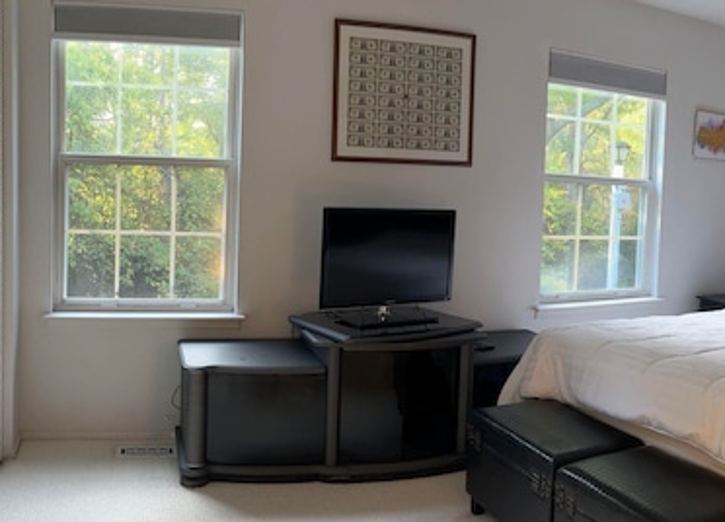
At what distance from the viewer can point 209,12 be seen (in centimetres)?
342

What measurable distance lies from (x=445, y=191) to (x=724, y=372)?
1820 mm

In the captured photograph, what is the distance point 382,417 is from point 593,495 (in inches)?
49.0

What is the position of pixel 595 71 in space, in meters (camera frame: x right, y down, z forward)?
(1.39, -1.14, 4.00)

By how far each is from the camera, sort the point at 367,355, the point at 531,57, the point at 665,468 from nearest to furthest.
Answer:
the point at 665,468
the point at 367,355
the point at 531,57

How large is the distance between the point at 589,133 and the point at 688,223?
100cm

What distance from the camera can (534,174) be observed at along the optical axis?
3.92m

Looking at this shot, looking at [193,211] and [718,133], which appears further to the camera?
[718,133]

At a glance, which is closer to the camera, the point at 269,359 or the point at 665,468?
the point at 665,468

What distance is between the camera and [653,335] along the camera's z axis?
9.37 feet

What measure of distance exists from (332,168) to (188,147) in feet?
2.30

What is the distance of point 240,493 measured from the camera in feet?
9.95

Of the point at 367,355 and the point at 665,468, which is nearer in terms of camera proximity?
the point at 665,468

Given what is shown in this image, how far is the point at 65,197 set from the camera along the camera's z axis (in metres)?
3.53

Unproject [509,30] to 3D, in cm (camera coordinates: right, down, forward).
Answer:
(81, -127, 374)

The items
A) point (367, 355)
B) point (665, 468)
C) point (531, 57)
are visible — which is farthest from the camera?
point (531, 57)

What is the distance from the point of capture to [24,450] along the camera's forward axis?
11.3ft

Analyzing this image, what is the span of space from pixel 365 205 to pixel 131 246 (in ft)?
3.77

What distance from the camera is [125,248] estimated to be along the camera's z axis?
359 centimetres

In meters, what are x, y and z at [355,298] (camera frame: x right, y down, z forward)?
(-0.02, 0.18, 3.31)

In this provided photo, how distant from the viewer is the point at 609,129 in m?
4.22

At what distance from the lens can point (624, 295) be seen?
4.37 metres

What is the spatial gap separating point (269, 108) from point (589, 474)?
2272 millimetres
